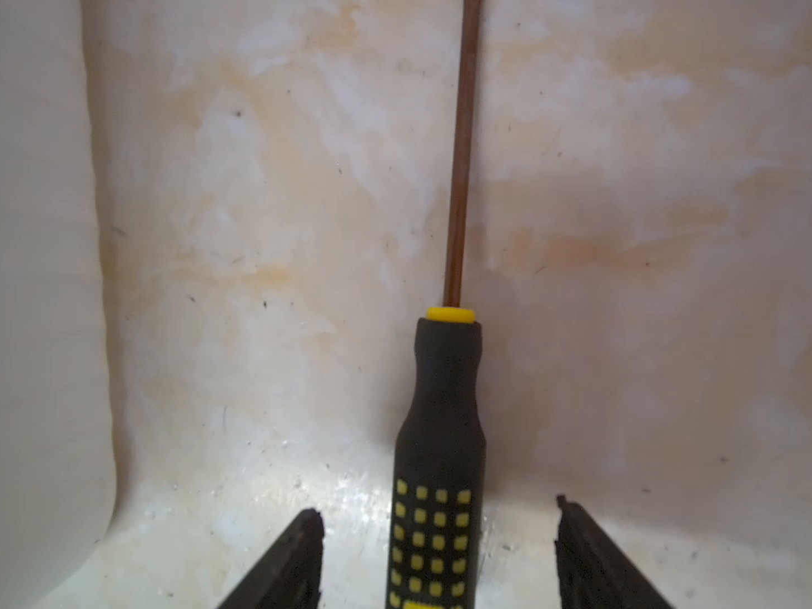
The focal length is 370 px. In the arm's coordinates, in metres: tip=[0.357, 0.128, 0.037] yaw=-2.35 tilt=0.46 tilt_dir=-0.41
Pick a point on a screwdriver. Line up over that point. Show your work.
Screwdriver: at (438, 475)
Spot straight below the gripper: (432, 543)
Gap right in the image: about 0.002 m
Gap up in the image: about 0.018 m
Image right, in the arm's axes = (cos(yaw), sin(yaw)) = (cos(-2.35), sin(-2.35)) = (-0.703, -0.711)
Image up, in the arm's axes = (-sin(yaw), cos(yaw)) = (0.711, -0.703)
Move = gap right * image right + gap up * image up = 0.002 * (-0.703, -0.711) + 0.018 * (0.711, -0.703) = (0.011, -0.014) m
New position = tip + move = (0.357, 0.128) + (0.011, -0.014) = (0.368, 0.114) m
Length of the move = sqrt(0.011^2 + (-0.014)^2) = 0.018 m
Lined up to begin with (within 0.02 m)? 0.018 < 0.02, so yes
